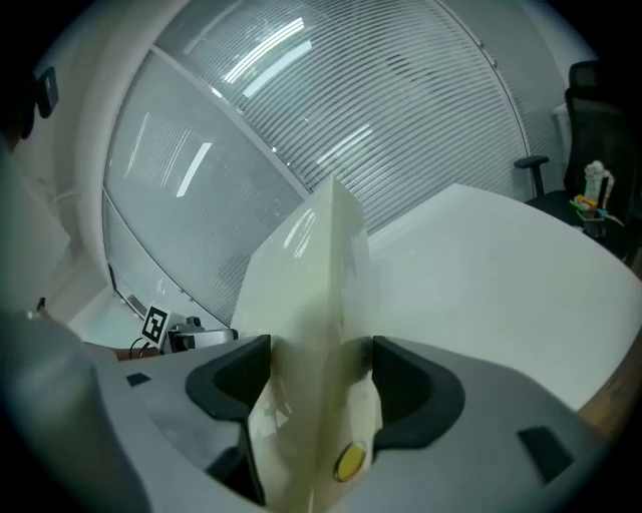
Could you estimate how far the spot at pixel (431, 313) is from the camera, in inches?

about 8.0 in

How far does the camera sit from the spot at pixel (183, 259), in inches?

about 26.8 in

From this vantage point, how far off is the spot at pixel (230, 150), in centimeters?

about 42.7 cm

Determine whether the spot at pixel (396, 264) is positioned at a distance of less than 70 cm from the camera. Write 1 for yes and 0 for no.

1

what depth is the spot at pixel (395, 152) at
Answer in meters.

about 0.406 m

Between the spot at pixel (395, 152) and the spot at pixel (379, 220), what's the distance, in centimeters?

about 24.2 cm

